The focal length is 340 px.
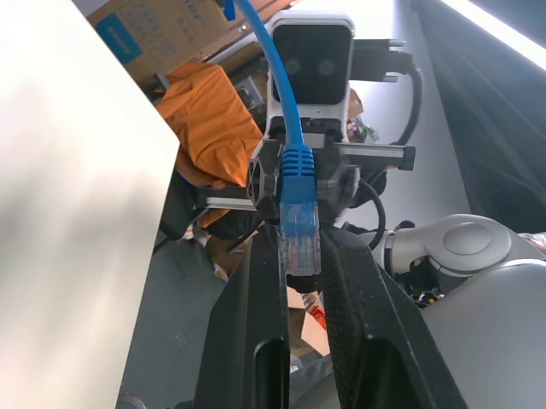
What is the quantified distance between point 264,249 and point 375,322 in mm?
31

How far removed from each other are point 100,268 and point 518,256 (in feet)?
1.250

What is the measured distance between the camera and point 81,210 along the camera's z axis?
34.7 cm

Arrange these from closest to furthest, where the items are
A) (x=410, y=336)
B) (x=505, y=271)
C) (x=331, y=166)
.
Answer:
1. (x=410, y=336)
2. (x=331, y=166)
3. (x=505, y=271)

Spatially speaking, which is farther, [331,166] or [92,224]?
[92,224]

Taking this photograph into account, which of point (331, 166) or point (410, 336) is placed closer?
point (410, 336)

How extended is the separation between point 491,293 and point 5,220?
37.8 centimetres

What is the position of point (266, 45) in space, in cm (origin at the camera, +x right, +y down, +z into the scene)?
(-0.3, -6.2, 13.0)

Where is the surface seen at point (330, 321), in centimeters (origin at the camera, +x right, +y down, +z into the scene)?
(1.4, 2.8, 8.0)

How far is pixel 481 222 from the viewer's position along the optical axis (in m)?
0.301

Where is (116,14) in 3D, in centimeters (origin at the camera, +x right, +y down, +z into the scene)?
(-51.7, -63.6, 109.7)

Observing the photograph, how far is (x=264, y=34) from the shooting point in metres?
0.132

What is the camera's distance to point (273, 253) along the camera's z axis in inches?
3.11

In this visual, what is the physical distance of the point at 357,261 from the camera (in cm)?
7.5

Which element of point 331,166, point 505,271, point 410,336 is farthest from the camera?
point 505,271

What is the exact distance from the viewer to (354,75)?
184 mm

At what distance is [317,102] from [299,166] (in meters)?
0.093

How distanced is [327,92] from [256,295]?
0.474ft

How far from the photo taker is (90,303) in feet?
0.976

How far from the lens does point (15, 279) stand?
0.804ft

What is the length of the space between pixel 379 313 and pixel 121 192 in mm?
427

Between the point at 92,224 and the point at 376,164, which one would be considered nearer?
the point at 376,164

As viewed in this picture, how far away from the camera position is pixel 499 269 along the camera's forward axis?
265 millimetres
